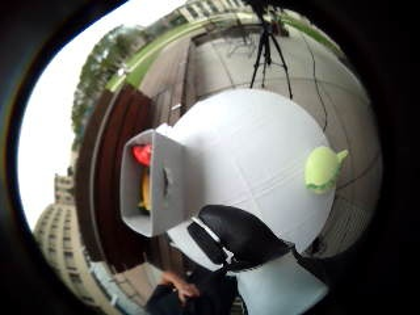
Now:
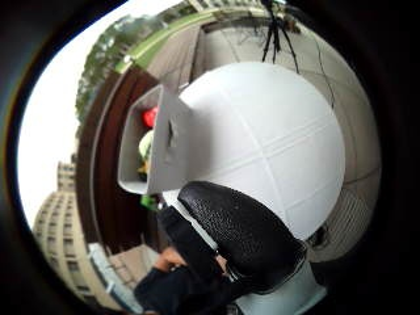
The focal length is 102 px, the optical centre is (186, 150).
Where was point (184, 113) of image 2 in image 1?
[177, 153]
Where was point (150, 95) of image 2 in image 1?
[142, 136]
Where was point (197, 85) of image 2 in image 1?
[188, 118]
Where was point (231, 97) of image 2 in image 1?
[222, 136]
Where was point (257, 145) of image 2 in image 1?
[247, 186]
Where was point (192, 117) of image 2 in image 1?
[184, 156]
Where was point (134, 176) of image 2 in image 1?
[135, 211]
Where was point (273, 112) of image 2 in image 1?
[264, 152]
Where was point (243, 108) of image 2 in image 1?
[234, 149]
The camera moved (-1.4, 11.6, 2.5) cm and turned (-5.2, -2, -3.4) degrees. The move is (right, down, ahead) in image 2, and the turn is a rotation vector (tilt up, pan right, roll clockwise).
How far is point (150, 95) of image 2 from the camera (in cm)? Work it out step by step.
In image 1: (142, 136)
Lens distortion: too large to triangulate
Depth by eye ~ 33.6 cm
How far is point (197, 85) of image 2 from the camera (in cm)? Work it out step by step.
In image 1: (188, 118)
Lens distortion: too large to triangulate
Depth by eye ~ 42.5 cm
